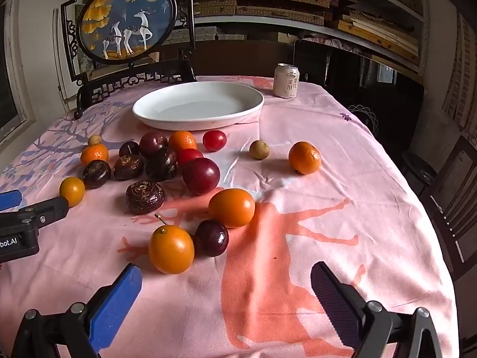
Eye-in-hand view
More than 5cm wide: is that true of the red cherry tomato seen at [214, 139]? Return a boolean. false
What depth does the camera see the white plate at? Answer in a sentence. The camera is 38.6cm from the white plate.
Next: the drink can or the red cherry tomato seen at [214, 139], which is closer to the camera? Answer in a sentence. The red cherry tomato is closer.
